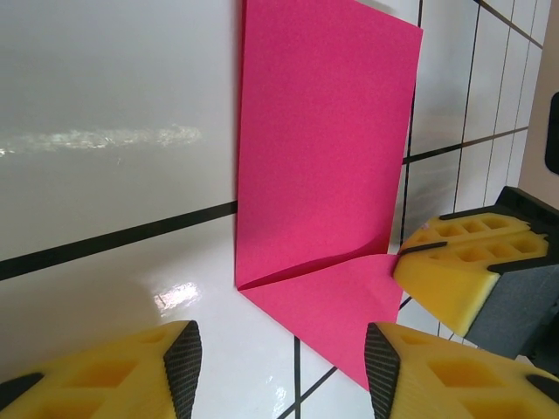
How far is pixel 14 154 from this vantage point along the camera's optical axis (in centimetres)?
6.6

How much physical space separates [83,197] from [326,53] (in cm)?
9.5

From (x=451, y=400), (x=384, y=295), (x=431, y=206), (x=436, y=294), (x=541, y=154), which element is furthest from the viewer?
(x=541, y=154)

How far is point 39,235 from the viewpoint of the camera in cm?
7.2

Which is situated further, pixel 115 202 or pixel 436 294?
pixel 436 294

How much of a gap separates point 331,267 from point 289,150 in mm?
57

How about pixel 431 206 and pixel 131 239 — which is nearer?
pixel 131 239

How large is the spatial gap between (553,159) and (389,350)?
0.15 metres

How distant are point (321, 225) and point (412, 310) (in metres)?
0.15

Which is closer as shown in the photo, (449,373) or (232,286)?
(449,373)

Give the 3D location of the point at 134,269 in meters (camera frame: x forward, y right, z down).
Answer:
(0.089, -0.037, 0.015)

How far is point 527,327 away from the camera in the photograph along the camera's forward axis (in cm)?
15.1

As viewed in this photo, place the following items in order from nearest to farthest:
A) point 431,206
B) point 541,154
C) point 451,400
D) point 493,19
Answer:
point 451,400
point 431,206
point 493,19
point 541,154

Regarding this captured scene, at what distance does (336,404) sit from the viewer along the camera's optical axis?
0.621ft

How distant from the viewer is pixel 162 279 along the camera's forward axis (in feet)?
0.31

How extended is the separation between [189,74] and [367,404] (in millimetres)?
222

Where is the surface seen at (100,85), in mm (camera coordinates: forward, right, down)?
(75, -39, -28)

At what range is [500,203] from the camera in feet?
0.67

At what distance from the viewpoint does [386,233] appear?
18.1 cm

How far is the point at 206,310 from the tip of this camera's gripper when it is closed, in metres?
0.03

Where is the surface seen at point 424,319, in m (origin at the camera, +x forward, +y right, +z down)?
(0.278, 0.118, 0.087)

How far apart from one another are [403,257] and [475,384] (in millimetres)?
96

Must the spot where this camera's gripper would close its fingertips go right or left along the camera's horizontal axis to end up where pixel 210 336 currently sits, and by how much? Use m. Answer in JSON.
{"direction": "left", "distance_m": 0.023}

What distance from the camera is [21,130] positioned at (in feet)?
0.22

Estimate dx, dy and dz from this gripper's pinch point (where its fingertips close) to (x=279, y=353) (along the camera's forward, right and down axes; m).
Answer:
(0.048, -0.001, 0.024)

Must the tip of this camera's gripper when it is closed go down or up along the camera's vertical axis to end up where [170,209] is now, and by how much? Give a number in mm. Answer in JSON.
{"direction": "up", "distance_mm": 35}

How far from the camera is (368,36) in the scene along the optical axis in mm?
140
